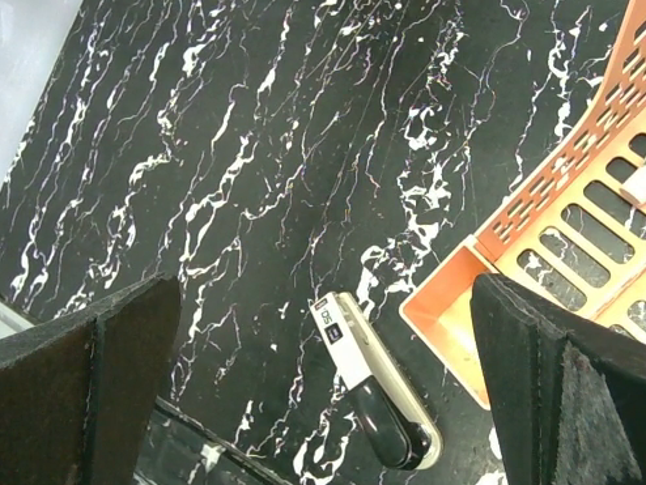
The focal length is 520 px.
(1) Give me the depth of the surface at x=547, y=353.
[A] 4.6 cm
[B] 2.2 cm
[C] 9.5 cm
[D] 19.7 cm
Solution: C
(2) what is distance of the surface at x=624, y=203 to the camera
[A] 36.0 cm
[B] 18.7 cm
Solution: A
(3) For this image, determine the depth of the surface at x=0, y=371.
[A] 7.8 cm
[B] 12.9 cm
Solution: A
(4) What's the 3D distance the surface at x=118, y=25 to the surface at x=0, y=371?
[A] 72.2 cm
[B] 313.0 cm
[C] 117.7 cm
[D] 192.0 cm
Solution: A
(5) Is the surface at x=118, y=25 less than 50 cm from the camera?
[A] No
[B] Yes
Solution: A
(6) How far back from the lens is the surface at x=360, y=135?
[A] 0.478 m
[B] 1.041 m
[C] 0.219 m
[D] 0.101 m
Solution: A
